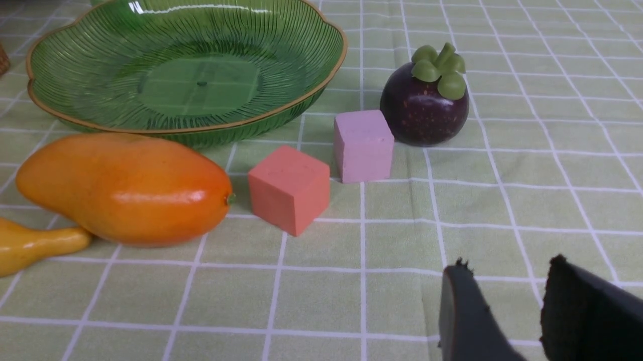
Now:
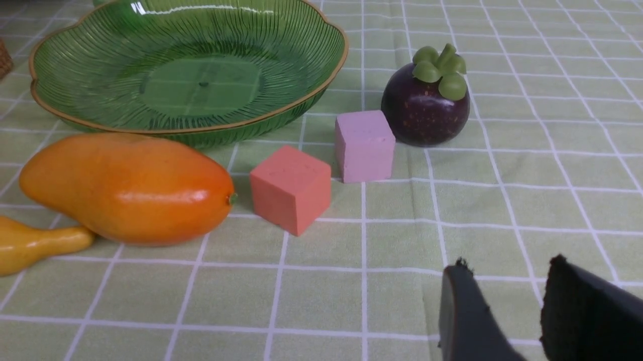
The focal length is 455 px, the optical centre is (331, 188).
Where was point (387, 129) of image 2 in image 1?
[385, 129]
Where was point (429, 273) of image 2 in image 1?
[428, 273]
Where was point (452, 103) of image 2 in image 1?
[451, 103]
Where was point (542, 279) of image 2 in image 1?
[542, 279]
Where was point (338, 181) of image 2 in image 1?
[337, 181]
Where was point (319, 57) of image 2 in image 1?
[317, 57]
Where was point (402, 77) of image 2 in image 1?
[400, 76]
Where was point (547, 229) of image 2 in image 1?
[547, 229]
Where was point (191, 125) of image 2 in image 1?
[189, 125]
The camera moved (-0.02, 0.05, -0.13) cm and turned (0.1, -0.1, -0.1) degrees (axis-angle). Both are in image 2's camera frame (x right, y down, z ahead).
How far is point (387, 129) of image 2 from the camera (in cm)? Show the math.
Match in image 1: (385, 129)
Lens distortion: small
Corrected for the turn = (385, 129) rotated by (-0.1, 0.1, 0.1) degrees = (386, 130)
Disparity in x = 386 - 387 = -1 px, too small to triangulate
Depth ≈ 29.9 cm
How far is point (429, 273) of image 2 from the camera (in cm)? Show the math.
Match in image 1: (428, 273)
Lens distortion: small
Corrected for the turn = (428, 273) rotated by (-0.1, 0.1, 0.1) degrees = (429, 274)
Disparity in y = 274 - 273 = 1 px, too small to triangulate
Depth ≈ 26.0 cm
